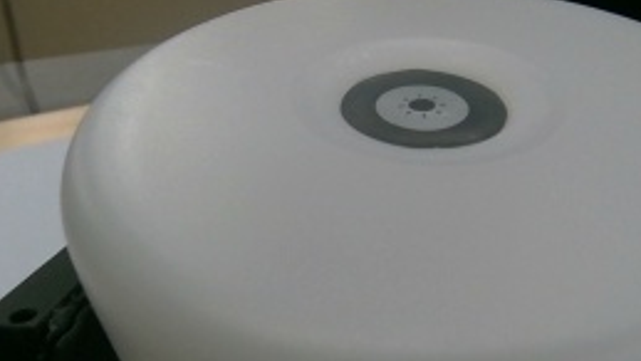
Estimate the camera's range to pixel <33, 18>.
About 144.5 cm.
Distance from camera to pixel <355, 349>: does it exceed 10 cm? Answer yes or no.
No.
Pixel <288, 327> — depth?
About 4.7 cm.
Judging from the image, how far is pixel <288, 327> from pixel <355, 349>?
About 0.6 cm.
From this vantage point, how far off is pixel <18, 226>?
About 29.8 cm.
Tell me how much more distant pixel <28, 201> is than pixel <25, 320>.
About 24.4 cm.
